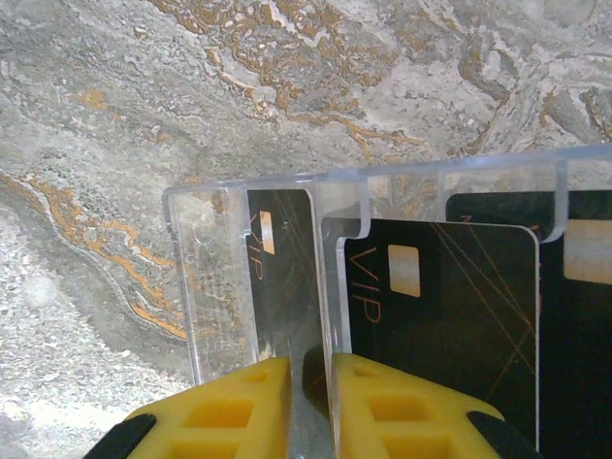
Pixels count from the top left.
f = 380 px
straight-line distance point (92, 41) to the credit cards at (283, 278) ... 111 mm
deeper object, point (596, 19) vs the credit cards at (283, 278) ... Point (596, 19)
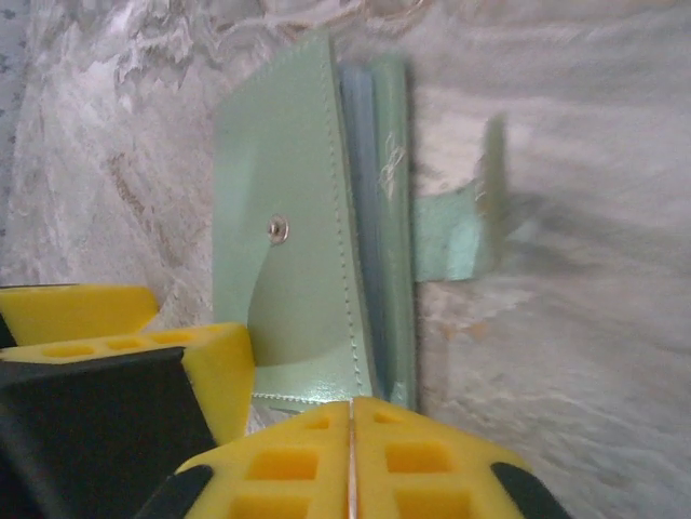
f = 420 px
straight-line distance the snap stud at (279, 227) to point (61, 288) ... 130 mm
deeper object, point (238, 24) vs the snap stud at (279, 227) ... Point (238, 24)
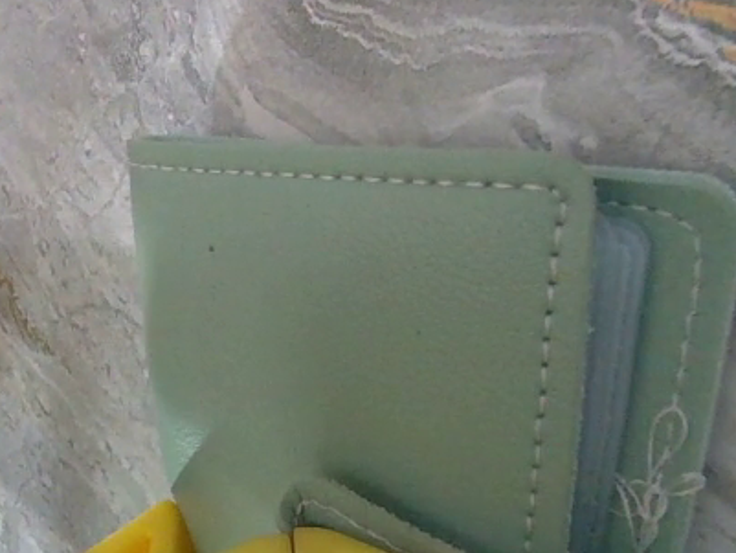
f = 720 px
straight-line distance the card holder at (358, 333) to point (217, 489) ... 39 mm
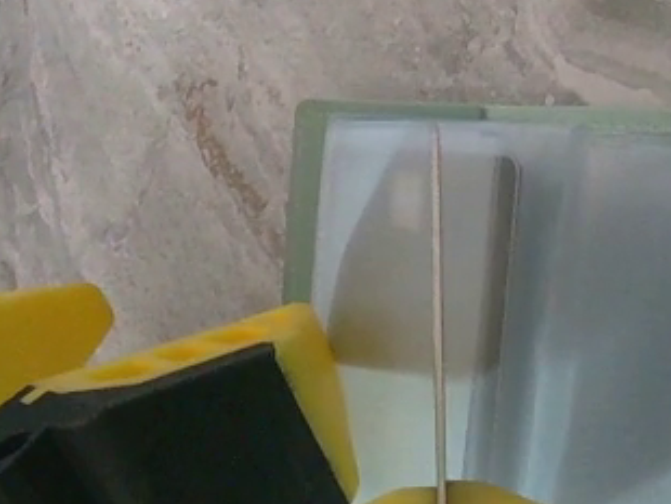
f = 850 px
straight-line distance the thin credit card at (470, 264) to point (615, 152) ... 34 mm
